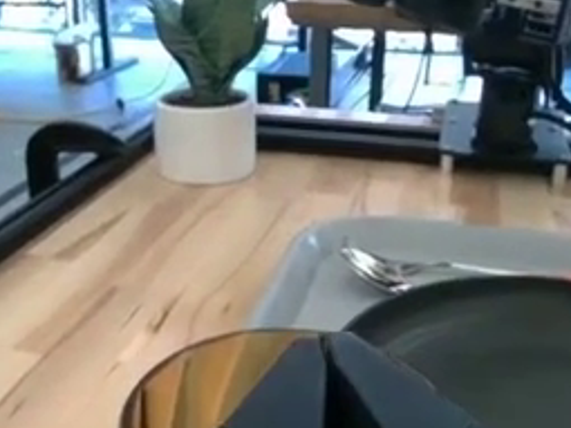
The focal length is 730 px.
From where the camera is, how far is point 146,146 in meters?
0.759

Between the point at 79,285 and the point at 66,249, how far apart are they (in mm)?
63

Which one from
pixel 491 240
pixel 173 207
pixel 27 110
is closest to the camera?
pixel 491 240

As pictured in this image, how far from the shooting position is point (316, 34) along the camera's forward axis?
2.088 meters

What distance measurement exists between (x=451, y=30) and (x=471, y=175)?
183 millimetres

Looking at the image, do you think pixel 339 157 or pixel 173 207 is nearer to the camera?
pixel 173 207

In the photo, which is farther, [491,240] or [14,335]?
[491,240]

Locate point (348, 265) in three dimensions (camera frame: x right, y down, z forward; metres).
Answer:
(0.045, 0.038, 0.530)

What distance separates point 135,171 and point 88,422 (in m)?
0.389

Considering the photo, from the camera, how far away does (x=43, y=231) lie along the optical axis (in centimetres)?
58.1

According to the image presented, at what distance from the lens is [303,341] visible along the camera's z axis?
0.104 m

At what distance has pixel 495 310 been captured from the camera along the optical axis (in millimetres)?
427

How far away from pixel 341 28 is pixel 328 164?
130.2 cm

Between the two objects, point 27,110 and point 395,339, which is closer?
point 395,339

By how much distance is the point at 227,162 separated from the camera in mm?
689

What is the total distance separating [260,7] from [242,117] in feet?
0.342

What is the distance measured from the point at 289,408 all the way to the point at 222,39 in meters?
0.601

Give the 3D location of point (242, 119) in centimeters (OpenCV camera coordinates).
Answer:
(-4.1, -8.8, 68.9)

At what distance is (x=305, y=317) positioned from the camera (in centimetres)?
46.6

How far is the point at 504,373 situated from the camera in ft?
1.304

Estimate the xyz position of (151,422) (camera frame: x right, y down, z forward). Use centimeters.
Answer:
(-3.9, 6.1, 20.8)

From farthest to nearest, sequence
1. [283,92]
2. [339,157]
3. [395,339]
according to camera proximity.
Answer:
[283,92]
[339,157]
[395,339]

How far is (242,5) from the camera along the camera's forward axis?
627 mm
